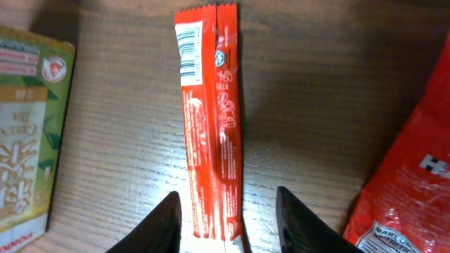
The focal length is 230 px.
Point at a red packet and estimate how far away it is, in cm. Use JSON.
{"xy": [205, 24], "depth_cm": 11.6}
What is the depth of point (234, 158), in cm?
12.1
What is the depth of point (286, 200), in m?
0.079
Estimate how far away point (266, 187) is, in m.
0.127
